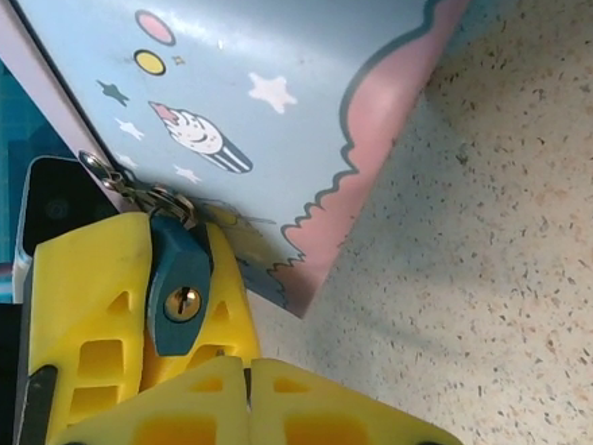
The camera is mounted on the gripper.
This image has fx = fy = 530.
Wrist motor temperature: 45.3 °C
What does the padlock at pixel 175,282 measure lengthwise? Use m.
0.029 m

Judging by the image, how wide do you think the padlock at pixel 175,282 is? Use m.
0.013 m

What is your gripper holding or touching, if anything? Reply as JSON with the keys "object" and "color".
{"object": "padlock", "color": "blue"}

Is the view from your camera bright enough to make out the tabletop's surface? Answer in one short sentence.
Yes, the lighting is bright enough to show the tabletop's speckles.

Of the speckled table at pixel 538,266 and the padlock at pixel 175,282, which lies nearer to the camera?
the padlock

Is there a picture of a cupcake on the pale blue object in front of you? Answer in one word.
Yes

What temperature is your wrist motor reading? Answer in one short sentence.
My wrist motor is reading 45.3 °C.

